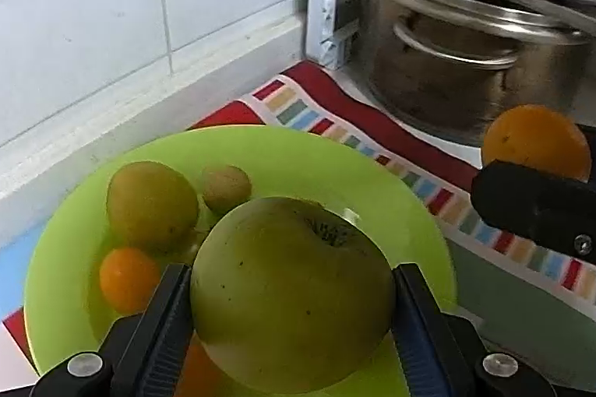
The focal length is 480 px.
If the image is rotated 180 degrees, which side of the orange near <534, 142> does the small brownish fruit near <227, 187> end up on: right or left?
right
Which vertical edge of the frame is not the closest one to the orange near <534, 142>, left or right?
left
